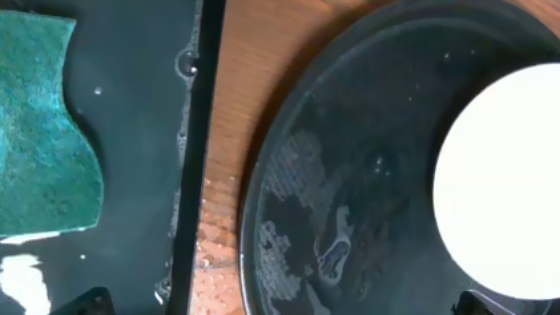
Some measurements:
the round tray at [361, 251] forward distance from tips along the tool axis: 19 centimetres
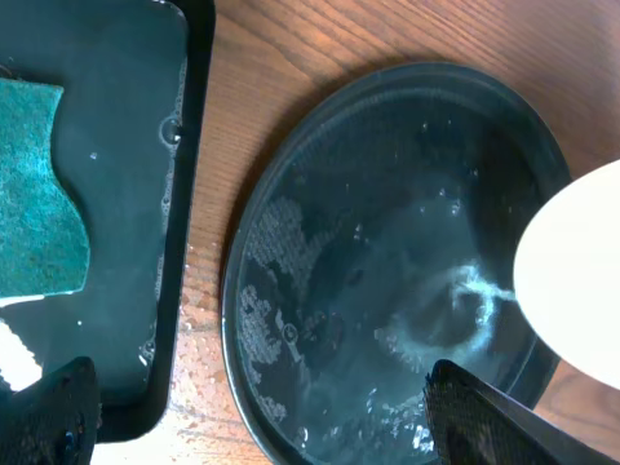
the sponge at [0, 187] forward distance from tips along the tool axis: 13 centimetres
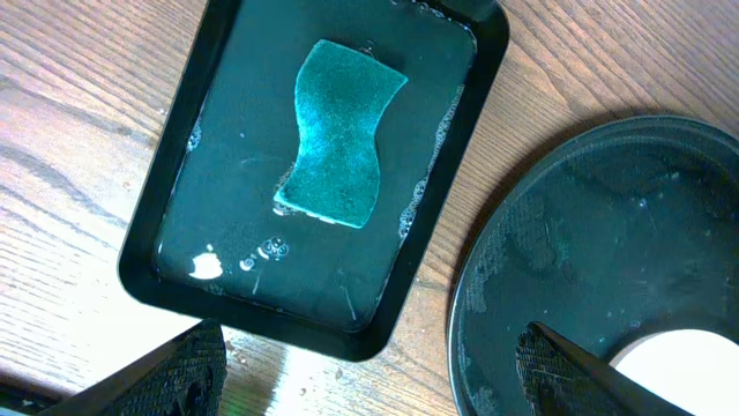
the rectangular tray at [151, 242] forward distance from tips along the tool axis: 16 centimetres
